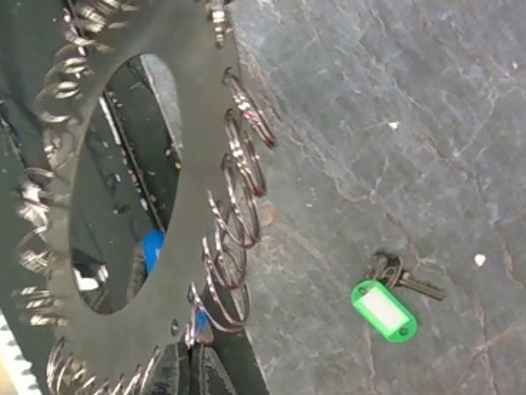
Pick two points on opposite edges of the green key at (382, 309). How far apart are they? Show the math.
Physical size: about 4.8 cm
Opposite edges: (358, 284), (410, 337)
Apparent size = sqrt((410 - 358)^2 + (337 - 284)^2) = 74 px
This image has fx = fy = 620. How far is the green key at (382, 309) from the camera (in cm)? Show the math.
Distance from the camera = focal length * physical size / apparent size = 620 * 4.8 / 74 = 40.2 cm
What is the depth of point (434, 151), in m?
0.359
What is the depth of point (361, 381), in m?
0.397
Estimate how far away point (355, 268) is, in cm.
37.9
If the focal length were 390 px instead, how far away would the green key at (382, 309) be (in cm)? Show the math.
Distance from the camera = focal length * physical size / apparent size = 390 * 4.8 / 74 = 25.3 cm
